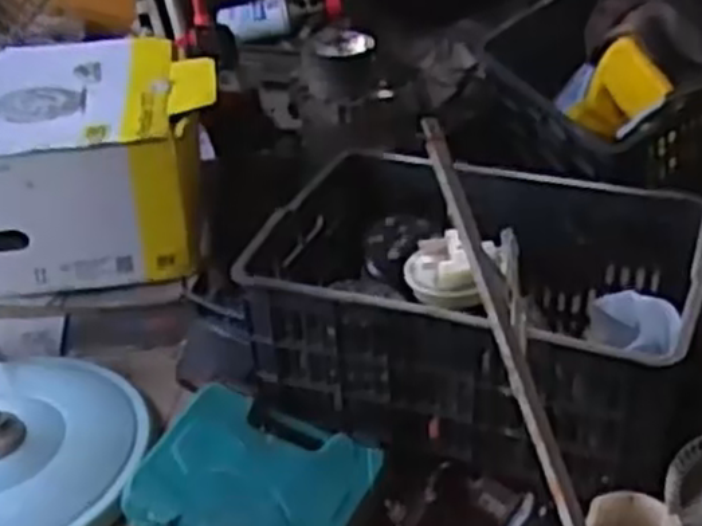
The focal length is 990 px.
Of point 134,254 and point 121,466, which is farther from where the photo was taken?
point 134,254

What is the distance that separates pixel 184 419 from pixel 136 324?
0.296 m

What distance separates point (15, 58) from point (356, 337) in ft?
2.429

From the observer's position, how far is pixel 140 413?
130.0 cm

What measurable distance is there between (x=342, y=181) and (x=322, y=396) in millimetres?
321

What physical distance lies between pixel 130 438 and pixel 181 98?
473 millimetres

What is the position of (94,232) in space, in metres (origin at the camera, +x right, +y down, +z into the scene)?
(-0.349, -0.041, 1.350)

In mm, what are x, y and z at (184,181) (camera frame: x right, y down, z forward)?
(-230, -112, 1369)

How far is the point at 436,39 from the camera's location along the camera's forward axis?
189.0cm

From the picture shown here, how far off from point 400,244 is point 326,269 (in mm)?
140

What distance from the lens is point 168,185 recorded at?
134.1 cm

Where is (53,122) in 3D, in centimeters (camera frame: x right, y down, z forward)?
(-40.3, -19.0, 134.2)

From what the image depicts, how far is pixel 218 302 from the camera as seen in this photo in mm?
1317

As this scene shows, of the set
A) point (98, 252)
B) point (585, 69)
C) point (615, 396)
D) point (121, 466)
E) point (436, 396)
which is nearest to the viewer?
point (615, 396)

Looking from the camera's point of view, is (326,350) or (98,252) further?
(98,252)

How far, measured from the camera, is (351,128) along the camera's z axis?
56.69 inches

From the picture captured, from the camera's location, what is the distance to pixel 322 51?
1399mm

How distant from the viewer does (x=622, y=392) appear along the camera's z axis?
0.993 meters

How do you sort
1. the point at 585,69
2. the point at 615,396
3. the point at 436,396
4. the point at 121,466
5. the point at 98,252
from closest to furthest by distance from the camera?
the point at 615,396, the point at 436,396, the point at 121,466, the point at 98,252, the point at 585,69

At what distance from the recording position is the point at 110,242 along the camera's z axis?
1.362 metres

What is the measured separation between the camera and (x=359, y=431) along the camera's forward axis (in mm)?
1152

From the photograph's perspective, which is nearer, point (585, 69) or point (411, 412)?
point (411, 412)

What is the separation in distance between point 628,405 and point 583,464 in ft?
0.316
